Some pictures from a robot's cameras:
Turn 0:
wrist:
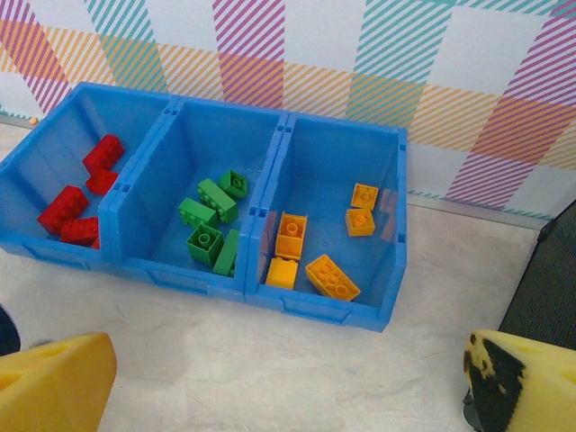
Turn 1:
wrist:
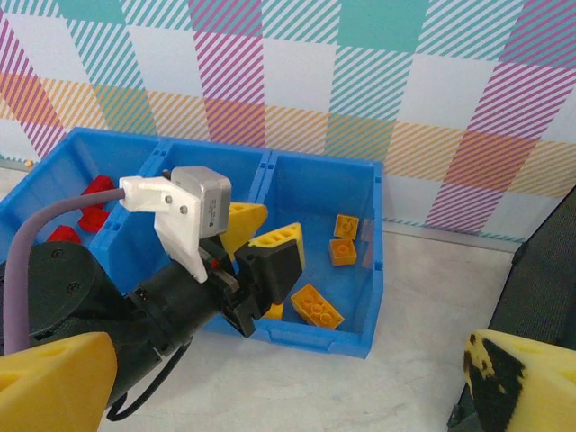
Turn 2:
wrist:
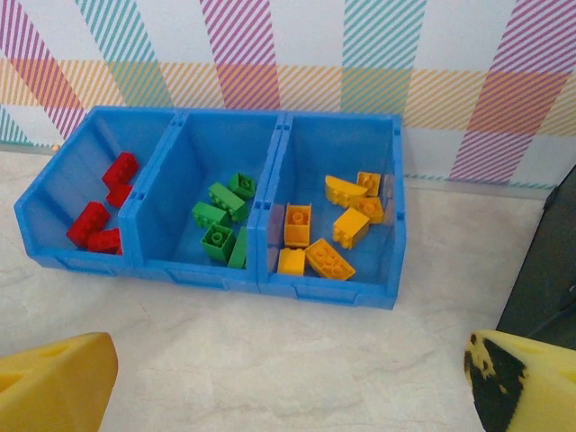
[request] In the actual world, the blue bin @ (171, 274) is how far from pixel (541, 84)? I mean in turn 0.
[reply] The 3D distance between the blue bin @ (171, 274) and pixel (541, 84) comes to 45.9 centimetres.
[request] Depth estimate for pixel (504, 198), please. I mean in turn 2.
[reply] The z-distance from the camera to pixel (504, 198) is 50.8 centimetres.
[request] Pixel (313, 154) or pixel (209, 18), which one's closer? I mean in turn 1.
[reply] Of pixel (313, 154) and pixel (209, 18), the one nearer the lens is pixel (209, 18).
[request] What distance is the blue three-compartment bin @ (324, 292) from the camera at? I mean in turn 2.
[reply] The range from the camera to the blue three-compartment bin @ (324, 292) is 39.5 centimetres.
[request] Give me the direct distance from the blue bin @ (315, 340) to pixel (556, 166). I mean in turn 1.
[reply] Taking depth into account, the blue bin @ (315, 340) and pixel (556, 166) are 38.4 centimetres apart.
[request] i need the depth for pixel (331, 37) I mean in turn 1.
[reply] In camera coordinates, pixel (331, 37) has a depth of 39.8 centimetres.
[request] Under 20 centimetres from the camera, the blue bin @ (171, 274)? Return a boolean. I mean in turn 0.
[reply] false
